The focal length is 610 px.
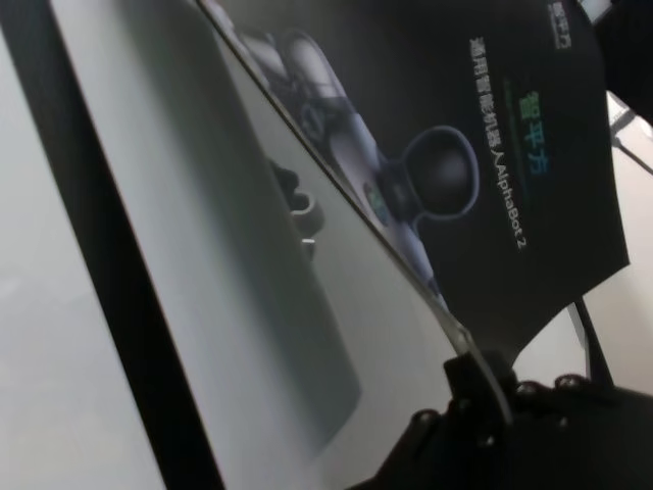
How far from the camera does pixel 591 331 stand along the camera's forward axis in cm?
124.2

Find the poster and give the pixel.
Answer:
(480, 132)
